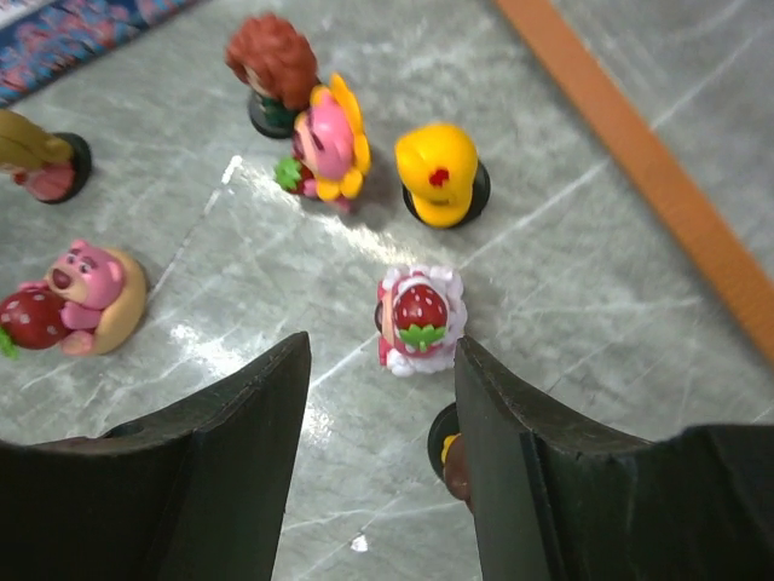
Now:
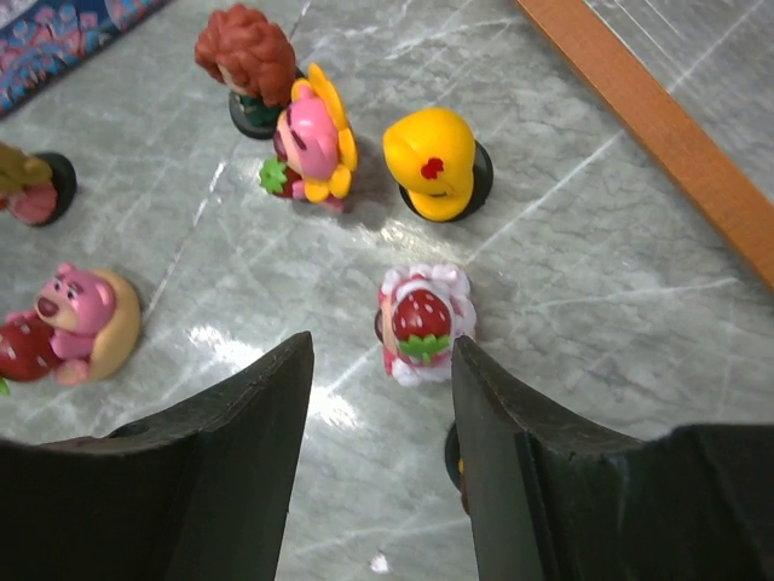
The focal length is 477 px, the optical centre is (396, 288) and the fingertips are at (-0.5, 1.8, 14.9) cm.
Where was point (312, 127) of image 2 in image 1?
[331, 131]
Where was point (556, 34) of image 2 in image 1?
[555, 68]
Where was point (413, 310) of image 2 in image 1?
[414, 301]
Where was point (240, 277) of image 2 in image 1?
[246, 266]
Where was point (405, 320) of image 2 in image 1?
[407, 310]
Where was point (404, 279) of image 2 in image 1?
[404, 276]
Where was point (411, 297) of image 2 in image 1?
[413, 290]
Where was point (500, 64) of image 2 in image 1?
[503, 90]
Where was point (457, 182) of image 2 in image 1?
[460, 192]
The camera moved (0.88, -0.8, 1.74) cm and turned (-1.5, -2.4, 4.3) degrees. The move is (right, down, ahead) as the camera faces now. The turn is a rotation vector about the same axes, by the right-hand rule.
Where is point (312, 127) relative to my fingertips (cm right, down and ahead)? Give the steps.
Same point in image 1: (331, 131)
Lens distortion: small
With the camera's turn undone = (331, 131) rotated by (1.5, 2.4, -4.3) degrees = (339, 123)
Shift in x = 339 - 312 = 27 px
Pixels from centre = 339 - 396 = -57 px
Depth = (focal length * move right - pixels from centre * move ahead) / shift = (477 * 0.88 - (-57) * 1.74) / 27 = (419.76 - (-99.18)) / 27 = 518.94 / 27 = 19.2 cm
Right of the camera = (x - centre x) * depth / focal length = (312 - 396) * 19.2 / 477 = -3.4 cm
Down from the camera = (y - centre y) * depth / focal length = (127 - 288) * 19.2 / 477 = -6.5 cm
From the fingertips = (right, down, depth) - fingertips = (-3.4, -6.5, 19.2) - (-0.5, 1.8, 14.9) = (-2.9, -8.3, 4.3) cm
Would closing now pinch that exact spot? no
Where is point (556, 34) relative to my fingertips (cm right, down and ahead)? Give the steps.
Same point in image 1: (555, 68)
Lens distortion: small
With the camera's turn undone = (555, 68) rotated by (1.5, 2.4, -4.3) degrees = (562, 37)
Shift in x = 562 - 556 = 6 px, too small to triangulate
Estimated depth ~ 21.6 cm
Right of the camera ~ 7.4 cm
Down from the camera ~ -11.6 cm
From the fingertips = (right, down, depth) - fingertips = (7.4, -11.6, 21.6) - (-0.5, 1.8, 14.9) = (7.9, -13.4, 6.7) cm
Would closing now pinch that exact spot? no
